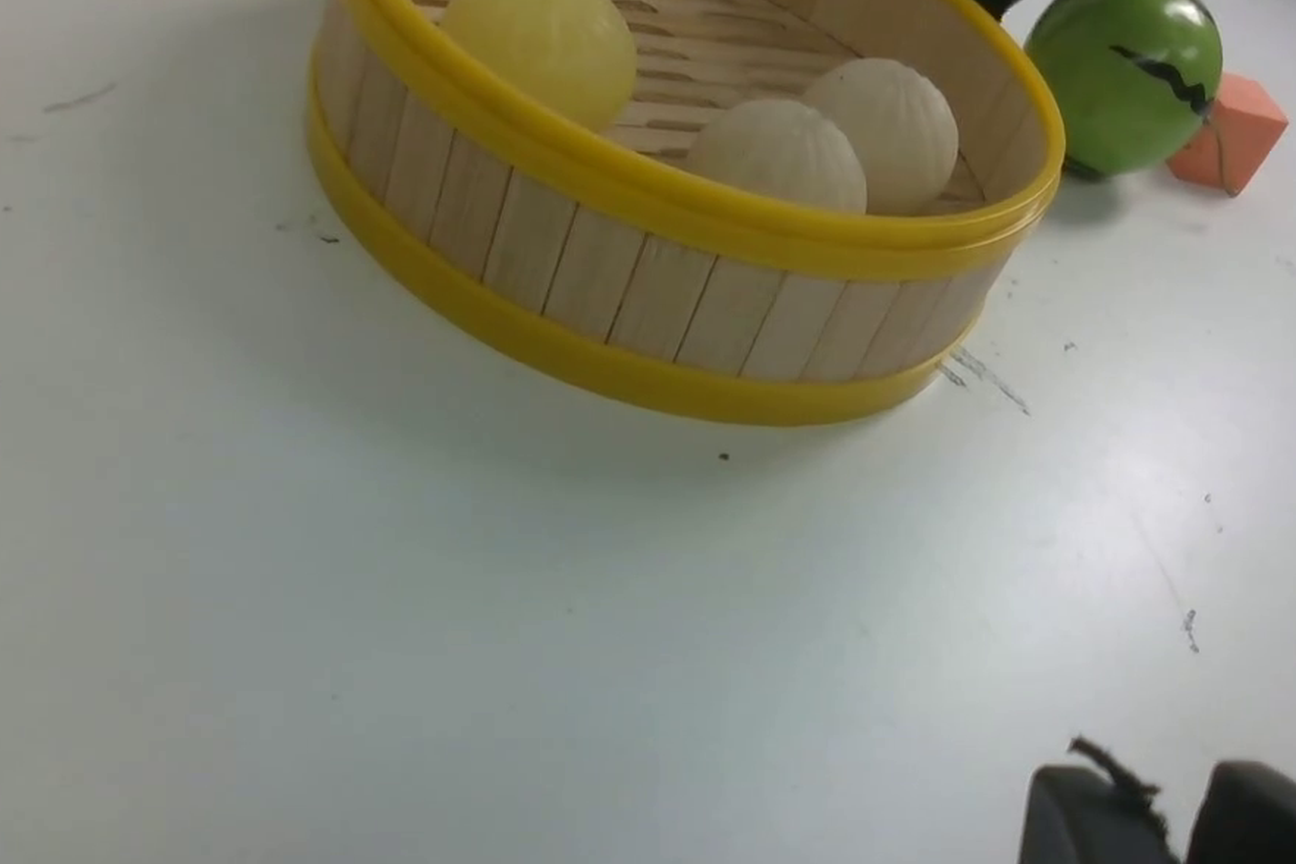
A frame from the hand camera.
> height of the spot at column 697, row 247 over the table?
Approximately 5.1cm.
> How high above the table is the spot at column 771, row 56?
Approximately 2.7cm.
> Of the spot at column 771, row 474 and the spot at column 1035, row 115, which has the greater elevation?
The spot at column 1035, row 115.
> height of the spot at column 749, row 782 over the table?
Approximately 0.0cm.
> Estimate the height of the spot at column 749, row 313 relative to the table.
Approximately 3.6cm.
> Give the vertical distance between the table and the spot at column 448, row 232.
Approximately 2.3cm.
